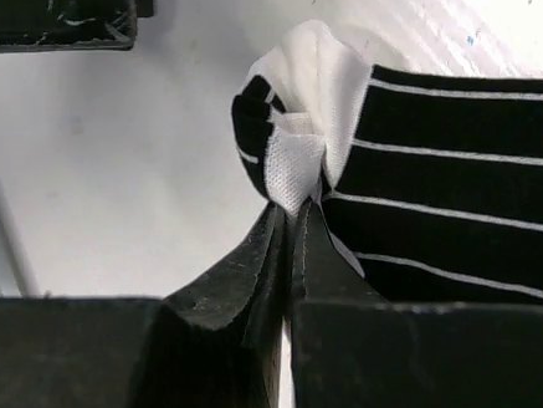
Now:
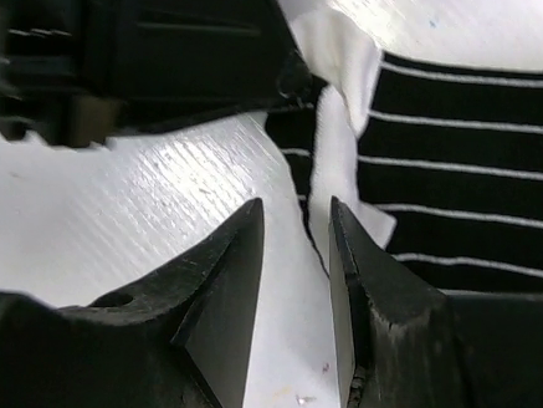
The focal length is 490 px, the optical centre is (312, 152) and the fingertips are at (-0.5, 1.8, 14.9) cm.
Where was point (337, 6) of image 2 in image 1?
[357, 20]
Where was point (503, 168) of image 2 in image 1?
[531, 222]
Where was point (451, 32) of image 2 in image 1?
[493, 49]
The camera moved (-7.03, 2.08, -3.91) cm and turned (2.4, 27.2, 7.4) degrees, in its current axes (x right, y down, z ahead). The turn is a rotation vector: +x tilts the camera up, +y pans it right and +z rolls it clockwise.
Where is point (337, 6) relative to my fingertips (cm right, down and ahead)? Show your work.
Same point in image 1: (357, 20)
Lens distortion: small
With the camera's turn undone = (357, 20) rotated by (-2.4, -27.2, -7.4) degrees = (98, 43)
Disparity in x = 98 - 337 = -239 px
Pixels from centre = 98 - 312 = -214 px
Depth = (focal length * move right - pixels from centre * move ahead) / disparity = (490 * (-7.03) - (-214) * (-3.91)) / (-239) = (-3444.7 - 836.74) / (-239) = -4281.44 / (-239) = 17.9 cm
Right of the camera = (x - centre x) * depth / focal length = (337 - 312) * 17.9 / 490 = 0.9 cm
Down from the camera = (y - centre y) * depth / focal length = (6 - 152) * 17.9 / 490 = -5.3 cm
From the fingertips = (right, down, depth) - fingertips = (0.9, -5.3, 17.9) - (-0.5, 1.8, 14.9) = (1.4, -7.1, 3.0) cm
Between the fingers? no
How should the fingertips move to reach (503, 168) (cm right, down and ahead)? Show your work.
Same point in image 1: (531, 222)
Lens distortion: small
With the camera's turn undone = (531, 222) rotated by (-2.4, -27.2, -7.4) degrees = (294, 224)
Disparity in x = 294 - 503 = -209 px
Pixels from centre = 294 - 312 = -18 px
Depth = (focal length * move right - pixels from centre * move ahead) / disparity = (490 * (-7.03) - (-18) * (-3.91)) / (-209) = (-3444.7 - 70.38) / (-209) = -3515.08 / (-209) = 16.8 cm
Right of the camera = (x - centre x) * depth / focal length = (503 - 312) * 16.8 / 490 = 6.5 cm
Down from the camera = (y - centre y) * depth / focal length = (168 - 152) * 16.8 / 490 = 0.5 cm
From the fingertips = (right, down, depth) - fingertips = (6.5, 0.5, 16.8) - (-0.5, 1.8, 14.9) = (7.0, -1.3, 1.9) cm
Between the fingers? no
